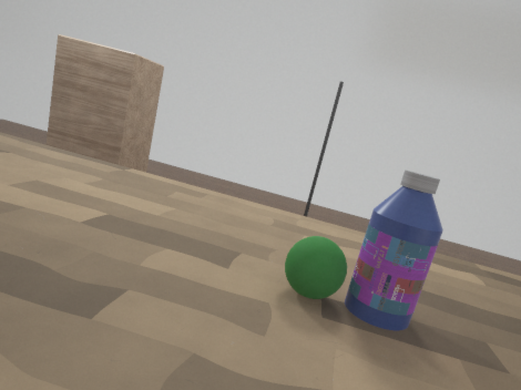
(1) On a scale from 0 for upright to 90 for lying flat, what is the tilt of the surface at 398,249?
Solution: 0°.
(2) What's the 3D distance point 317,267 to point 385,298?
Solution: 0.063 metres.
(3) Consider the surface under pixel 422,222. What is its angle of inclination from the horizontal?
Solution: 56°.
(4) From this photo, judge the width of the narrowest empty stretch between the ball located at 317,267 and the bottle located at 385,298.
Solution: 0.007 metres.
